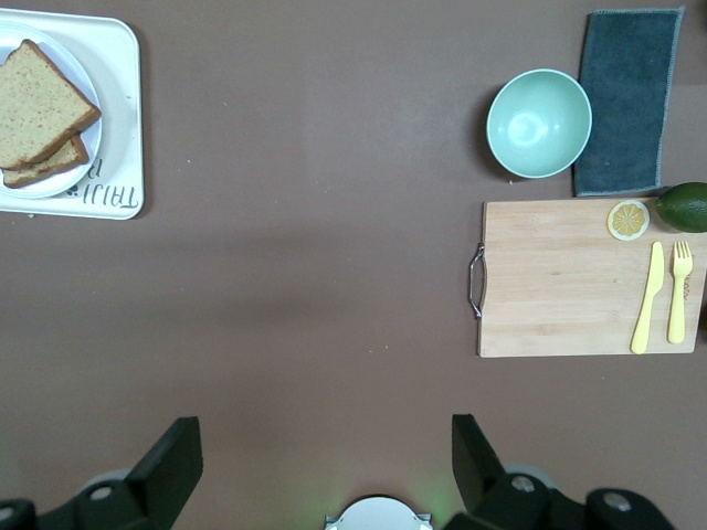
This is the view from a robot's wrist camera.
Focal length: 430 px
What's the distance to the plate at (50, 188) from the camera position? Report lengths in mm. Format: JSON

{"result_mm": 608}

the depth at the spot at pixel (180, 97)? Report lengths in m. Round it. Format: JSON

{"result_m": 0.58}

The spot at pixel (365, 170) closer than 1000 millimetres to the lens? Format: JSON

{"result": true}

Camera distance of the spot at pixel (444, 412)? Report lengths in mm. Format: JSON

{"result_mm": 682}

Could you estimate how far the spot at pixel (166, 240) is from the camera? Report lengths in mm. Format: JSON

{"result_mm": 627}

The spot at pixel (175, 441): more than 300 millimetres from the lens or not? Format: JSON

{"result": false}

